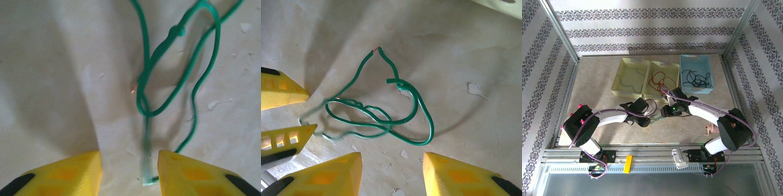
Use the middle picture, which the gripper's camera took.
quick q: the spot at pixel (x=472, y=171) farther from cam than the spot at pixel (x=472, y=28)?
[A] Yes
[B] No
B
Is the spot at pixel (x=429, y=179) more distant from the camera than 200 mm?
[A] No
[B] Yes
A
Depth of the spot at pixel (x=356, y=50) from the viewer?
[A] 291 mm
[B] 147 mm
B
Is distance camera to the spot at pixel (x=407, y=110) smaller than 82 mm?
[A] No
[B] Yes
A
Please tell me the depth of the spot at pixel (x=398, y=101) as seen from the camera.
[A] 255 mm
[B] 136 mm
B
